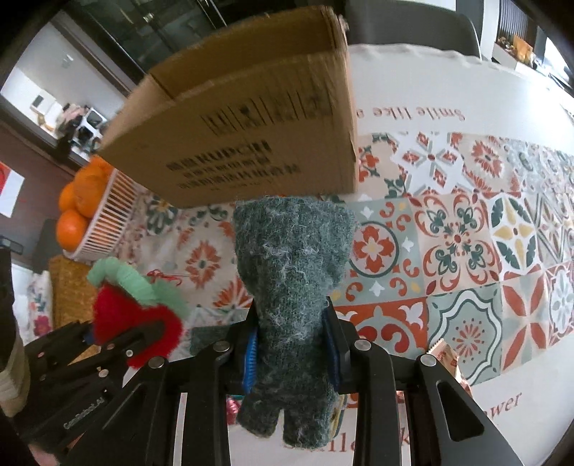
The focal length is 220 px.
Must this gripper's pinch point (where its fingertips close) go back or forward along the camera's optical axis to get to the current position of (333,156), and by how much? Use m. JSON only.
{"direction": "forward", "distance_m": 0.025}

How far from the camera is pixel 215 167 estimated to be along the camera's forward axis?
0.176m

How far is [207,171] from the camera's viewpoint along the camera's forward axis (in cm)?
18.3

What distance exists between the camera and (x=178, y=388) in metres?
0.063

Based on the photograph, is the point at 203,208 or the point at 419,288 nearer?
the point at 419,288

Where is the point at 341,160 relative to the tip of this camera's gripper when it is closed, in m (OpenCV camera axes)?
(0.038, -0.103, 0.030)

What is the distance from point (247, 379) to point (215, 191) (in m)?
0.198

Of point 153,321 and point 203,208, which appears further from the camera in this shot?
point 203,208

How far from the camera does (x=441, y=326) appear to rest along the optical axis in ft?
0.509

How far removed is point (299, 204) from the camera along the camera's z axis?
10.6cm

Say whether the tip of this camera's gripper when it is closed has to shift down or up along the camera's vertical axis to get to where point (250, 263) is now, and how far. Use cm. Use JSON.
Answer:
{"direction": "up", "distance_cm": 2.9}

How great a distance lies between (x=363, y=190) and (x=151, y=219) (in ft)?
0.986

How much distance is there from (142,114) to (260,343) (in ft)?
0.906

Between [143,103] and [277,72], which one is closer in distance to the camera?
[277,72]

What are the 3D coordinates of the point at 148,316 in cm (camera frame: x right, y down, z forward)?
(-9.1, 4.4, 11.5)

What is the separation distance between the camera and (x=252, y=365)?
3.07 inches

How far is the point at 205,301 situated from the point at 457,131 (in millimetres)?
379

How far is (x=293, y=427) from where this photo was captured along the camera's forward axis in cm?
8.0

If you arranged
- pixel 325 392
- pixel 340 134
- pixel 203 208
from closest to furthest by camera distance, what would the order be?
pixel 325 392, pixel 340 134, pixel 203 208

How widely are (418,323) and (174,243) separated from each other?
0.291m

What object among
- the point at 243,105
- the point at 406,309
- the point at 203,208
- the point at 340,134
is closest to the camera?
the point at 243,105

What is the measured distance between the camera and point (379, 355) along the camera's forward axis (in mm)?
69

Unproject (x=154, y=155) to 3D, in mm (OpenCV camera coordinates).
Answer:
(-117, -79, 153)

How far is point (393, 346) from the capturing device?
0.164m

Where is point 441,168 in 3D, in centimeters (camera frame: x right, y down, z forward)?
(16.8, -8.7, 19.3)

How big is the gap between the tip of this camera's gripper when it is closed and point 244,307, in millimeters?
99

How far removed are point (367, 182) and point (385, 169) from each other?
29 mm
